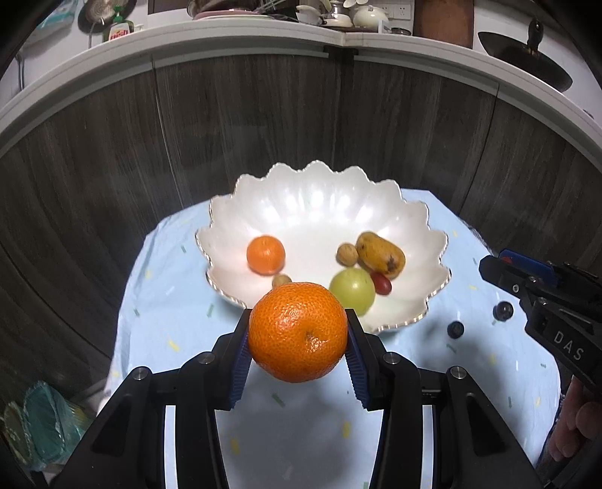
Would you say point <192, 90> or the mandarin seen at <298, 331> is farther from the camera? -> point <192, 90>
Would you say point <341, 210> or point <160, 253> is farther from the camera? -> point <341, 210>
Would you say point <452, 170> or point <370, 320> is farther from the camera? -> point <452, 170>
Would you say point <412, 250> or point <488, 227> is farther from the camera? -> point <488, 227>
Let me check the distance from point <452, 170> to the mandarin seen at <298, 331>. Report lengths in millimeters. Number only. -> 489
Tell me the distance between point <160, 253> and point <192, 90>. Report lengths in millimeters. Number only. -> 279
